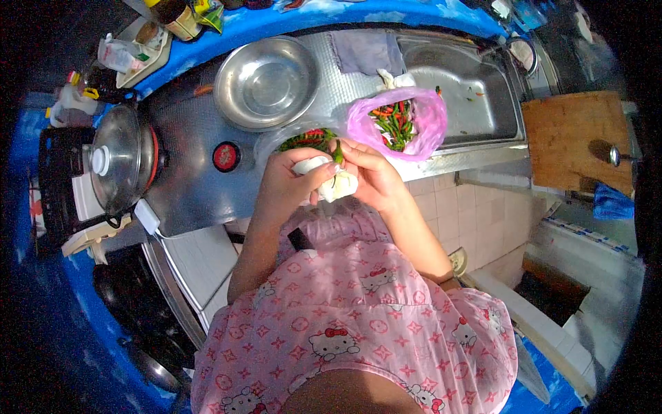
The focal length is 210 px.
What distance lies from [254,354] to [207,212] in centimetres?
52.7

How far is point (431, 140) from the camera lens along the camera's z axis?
1.684ft

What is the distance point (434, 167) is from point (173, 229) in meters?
0.878

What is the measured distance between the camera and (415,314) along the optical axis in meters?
0.216

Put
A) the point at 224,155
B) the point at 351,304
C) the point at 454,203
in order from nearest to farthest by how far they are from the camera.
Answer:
the point at 351,304 < the point at 224,155 < the point at 454,203

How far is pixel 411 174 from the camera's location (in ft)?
1.890

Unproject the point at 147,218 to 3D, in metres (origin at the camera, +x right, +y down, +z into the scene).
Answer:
(-0.646, 0.020, 0.550)

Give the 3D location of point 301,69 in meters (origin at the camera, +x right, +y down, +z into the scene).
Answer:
(-0.072, -0.396, 0.482)

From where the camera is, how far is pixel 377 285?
10.46 inches

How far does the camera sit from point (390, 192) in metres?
0.274

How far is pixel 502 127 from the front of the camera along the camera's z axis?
0.637m

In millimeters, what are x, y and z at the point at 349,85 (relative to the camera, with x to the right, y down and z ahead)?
(61, -351, 502)

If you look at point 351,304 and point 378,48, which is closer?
point 351,304

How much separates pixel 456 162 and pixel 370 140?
12.73 inches

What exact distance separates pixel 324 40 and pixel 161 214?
2.519 feet

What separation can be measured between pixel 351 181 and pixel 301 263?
0.145m

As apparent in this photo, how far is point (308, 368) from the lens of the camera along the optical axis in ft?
0.552

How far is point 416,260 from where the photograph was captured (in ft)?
1.039

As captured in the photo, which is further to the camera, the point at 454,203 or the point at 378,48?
the point at 454,203

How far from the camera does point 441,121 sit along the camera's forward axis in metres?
0.489

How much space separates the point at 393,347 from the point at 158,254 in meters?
0.845

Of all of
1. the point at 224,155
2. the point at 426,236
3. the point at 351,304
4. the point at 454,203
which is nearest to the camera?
the point at 351,304
